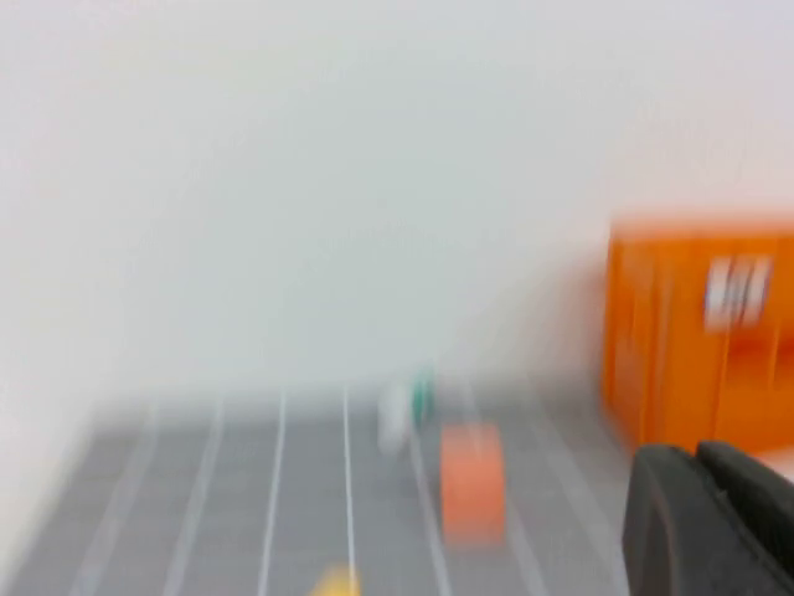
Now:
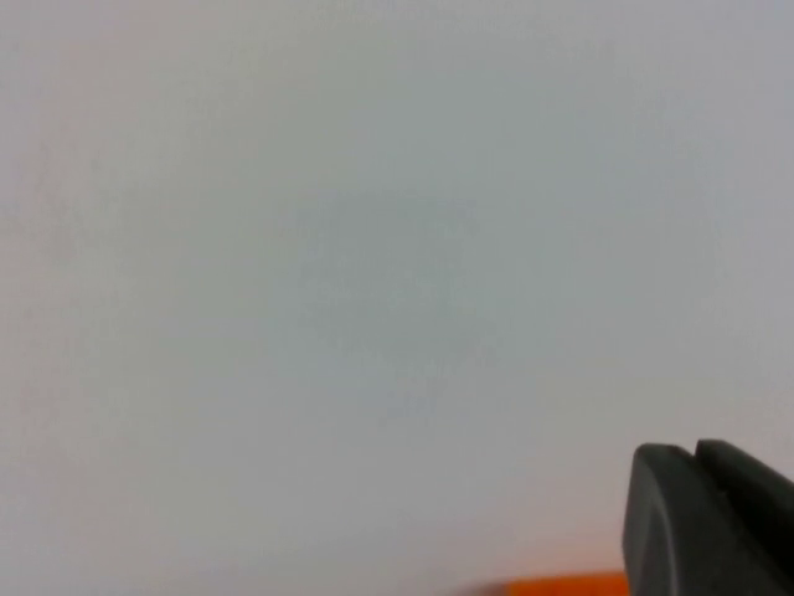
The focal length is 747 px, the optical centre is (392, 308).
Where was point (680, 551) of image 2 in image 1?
on the gripper
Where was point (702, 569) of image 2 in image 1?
on the gripper
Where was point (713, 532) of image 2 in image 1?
on the gripper
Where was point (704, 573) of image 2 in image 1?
on the gripper
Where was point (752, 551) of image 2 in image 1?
on the gripper
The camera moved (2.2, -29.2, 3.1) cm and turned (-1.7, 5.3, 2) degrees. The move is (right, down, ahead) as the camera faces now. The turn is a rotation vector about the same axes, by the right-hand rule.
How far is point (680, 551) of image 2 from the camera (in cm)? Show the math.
In image 1: it moves with the camera, so can't triangulate
Depth ~ 8.0 cm
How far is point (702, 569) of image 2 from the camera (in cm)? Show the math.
In image 1: it moves with the camera, so can't triangulate
Depth ~ 7.6 cm
